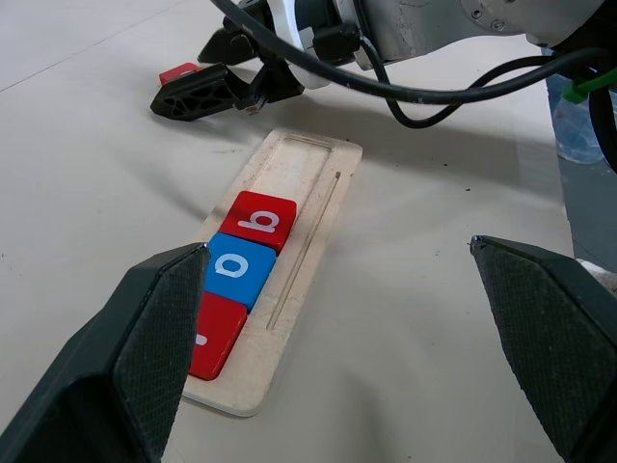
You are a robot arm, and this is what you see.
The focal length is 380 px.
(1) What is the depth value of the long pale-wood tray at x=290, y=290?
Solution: roughly 17 cm
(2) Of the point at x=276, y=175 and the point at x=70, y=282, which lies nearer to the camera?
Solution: the point at x=70, y=282
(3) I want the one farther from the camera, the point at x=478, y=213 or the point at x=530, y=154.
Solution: the point at x=530, y=154
